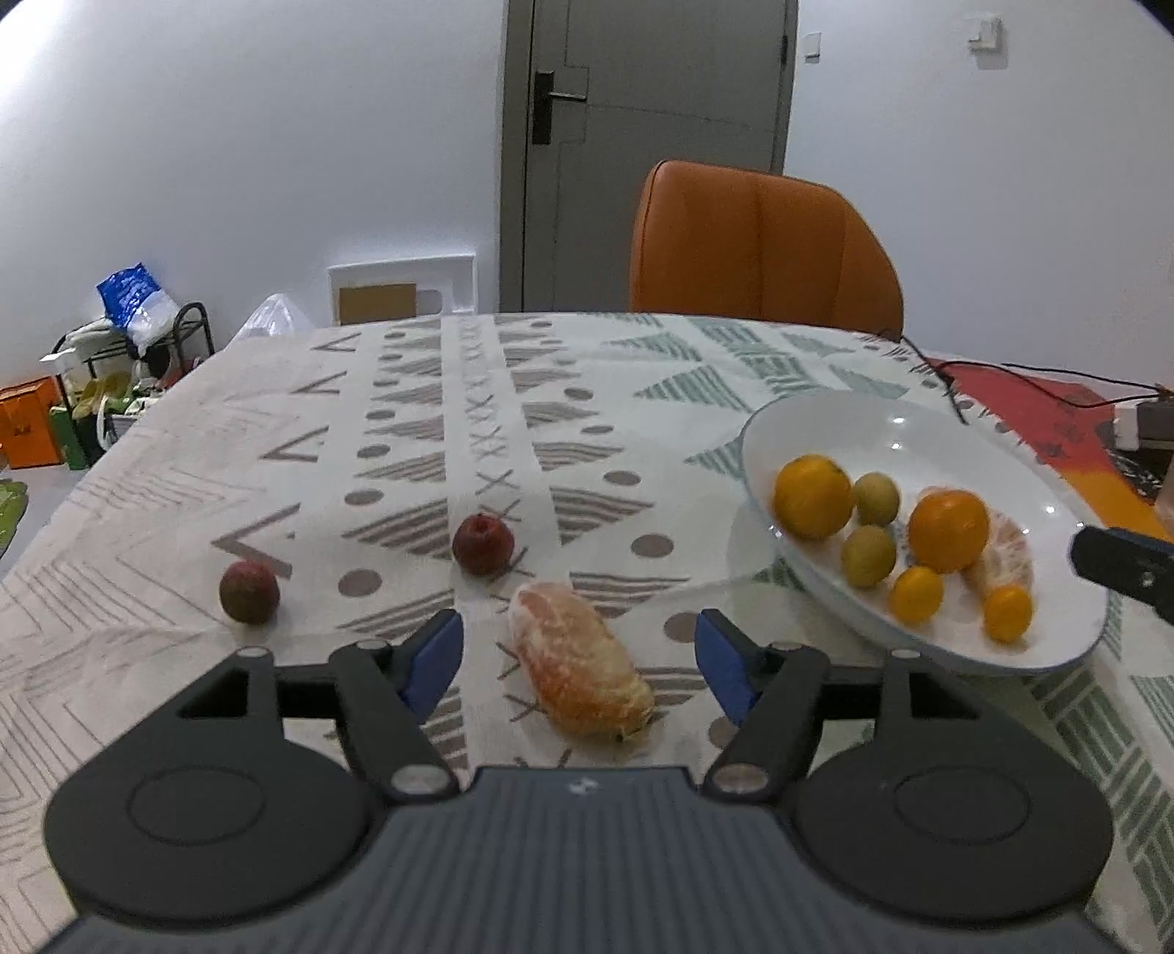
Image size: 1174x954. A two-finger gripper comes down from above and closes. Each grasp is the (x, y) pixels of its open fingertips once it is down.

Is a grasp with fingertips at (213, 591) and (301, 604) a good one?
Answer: Yes

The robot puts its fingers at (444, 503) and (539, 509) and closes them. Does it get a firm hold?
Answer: No

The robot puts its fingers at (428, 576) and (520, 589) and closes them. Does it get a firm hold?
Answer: No

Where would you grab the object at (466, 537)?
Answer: [[480, 599], [486, 507]]

